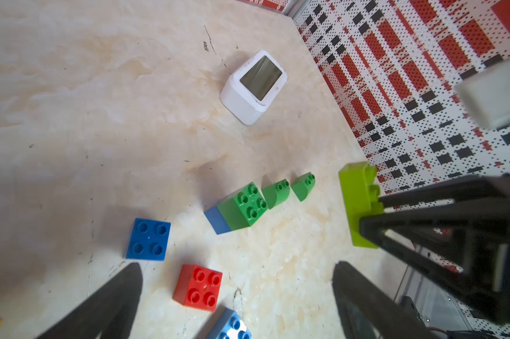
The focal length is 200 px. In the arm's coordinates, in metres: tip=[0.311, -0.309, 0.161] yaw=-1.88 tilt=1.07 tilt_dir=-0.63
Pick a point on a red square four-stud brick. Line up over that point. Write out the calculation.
Red square four-stud brick: at (198, 287)
Going straight down, the gripper lands at: (166, 277)
Gap right in the picture ≈ 0.021 m
Gap up in the picture ≈ -0.008 m
Picture right, in the arm's axes = (cos(yaw), sin(yaw)) = (cos(-1.88), sin(-1.88)) = (-0.304, -0.953)
Picture up, in the arm's axes = (-sin(yaw), cos(yaw)) = (0.953, -0.304)
Move = gap right × picture right + gap up × picture up = 0.021 × (-0.304, -0.953) + (-0.008) × (0.953, -0.304) = (-0.014, -0.018) m
New position = tip + move = (0.311, -0.309) + (-0.014, -0.018) = (0.297, -0.327) m
Length of the move = √((-0.014)² + (-0.018)²) = 0.023 m
Lined up to begin with (within 0.02 m)? 0.023 ≥ 0.02, so no
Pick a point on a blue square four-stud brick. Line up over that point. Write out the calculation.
Blue square four-stud brick: at (149, 239)
Going straight down, the gripper lands at: (166, 277)
Gap right in the picture ≈ -0.030 m
Gap up in the picture ≈ 0.027 m
Picture right, in the arm's axes = (cos(yaw), sin(yaw)) = (cos(-1.88), sin(-1.88)) = (-0.304, -0.953)
Picture up, in the arm's axes = (-sin(yaw), cos(yaw)) = (0.953, -0.304)
Move = gap right × picture right + gap up × picture up = -0.030 × (-0.304, -0.953) + 0.027 × (0.953, -0.304) = (0.035, 0.020) m
New position = tip + move = (0.311, -0.309) + (0.035, 0.020) = (0.346, -0.289) m
Length of the move = √(0.035² + 0.020²) = 0.040 m
Lined up to begin with (within 0.02 m)? 0.040 ≥ 0.02, so no
